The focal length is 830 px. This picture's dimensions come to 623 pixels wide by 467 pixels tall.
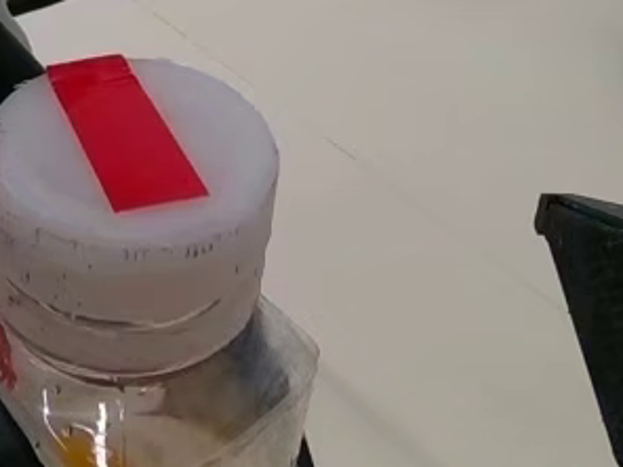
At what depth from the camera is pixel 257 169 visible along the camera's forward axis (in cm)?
11.1

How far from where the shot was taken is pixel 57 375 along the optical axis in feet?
0.373

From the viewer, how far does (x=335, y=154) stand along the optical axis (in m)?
0.420

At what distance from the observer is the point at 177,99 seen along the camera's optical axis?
118 mm

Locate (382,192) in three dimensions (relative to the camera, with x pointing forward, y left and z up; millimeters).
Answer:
(406, -32, 20)

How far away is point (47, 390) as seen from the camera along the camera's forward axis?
0.381 feet

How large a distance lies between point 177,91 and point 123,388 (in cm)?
4.3

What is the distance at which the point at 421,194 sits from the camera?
16.23 inches

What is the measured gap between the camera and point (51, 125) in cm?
11.1

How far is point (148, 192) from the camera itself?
4.11 inches

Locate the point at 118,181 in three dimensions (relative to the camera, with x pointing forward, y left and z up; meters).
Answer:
(0.105, 0.025, 0.006)

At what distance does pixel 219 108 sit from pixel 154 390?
4.1 centimetres

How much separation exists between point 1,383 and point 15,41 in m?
0.076

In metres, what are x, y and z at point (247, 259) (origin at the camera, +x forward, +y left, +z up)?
(0.111, 0.009, -0.003)

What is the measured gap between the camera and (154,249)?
0.100 meters
